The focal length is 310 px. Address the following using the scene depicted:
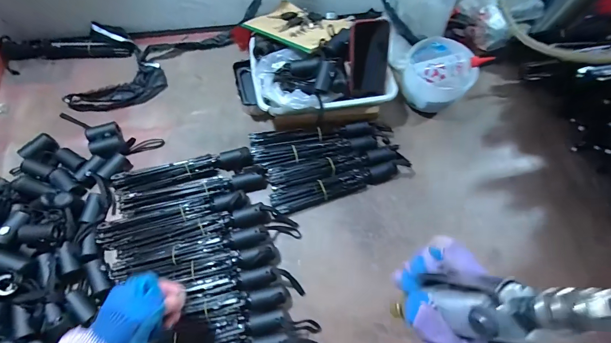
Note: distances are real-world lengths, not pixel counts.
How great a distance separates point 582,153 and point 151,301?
871 mm

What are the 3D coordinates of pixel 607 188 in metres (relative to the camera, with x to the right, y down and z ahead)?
(0.620, 0.034, 0.628)

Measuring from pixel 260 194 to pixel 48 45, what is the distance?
63.9 centimetres

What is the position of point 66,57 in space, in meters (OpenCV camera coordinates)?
(-0.588, -0.280, 0.753)

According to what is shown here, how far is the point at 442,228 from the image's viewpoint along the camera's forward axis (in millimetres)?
639

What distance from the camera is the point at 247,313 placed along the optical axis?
517mm

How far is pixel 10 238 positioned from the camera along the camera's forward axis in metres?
0.519

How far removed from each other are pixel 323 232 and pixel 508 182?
41.5 centimetres

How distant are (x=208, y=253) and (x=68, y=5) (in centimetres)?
66.0

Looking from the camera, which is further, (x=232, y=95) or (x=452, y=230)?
(x=232, y=95)

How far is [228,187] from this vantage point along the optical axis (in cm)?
60.8

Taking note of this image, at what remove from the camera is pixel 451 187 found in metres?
0.673

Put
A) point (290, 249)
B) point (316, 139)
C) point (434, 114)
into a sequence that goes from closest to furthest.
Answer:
point (290, 249) < point (316, 139) < point (434, 114)

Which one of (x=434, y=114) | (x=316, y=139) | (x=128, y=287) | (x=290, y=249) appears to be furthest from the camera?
(x=434, y=114)

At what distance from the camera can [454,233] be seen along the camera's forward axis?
639 millimetres

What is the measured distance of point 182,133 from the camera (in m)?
0.693

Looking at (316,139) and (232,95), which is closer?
(316,139)

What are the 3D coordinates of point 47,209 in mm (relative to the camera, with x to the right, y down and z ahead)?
(-464, 69, 550)

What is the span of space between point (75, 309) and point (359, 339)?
1.592 feet

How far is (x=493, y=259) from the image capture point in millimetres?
614

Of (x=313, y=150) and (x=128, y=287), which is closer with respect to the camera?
(x=128, y=287)

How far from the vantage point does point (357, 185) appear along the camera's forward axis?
24.83 inches

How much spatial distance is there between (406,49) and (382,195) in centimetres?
36.2
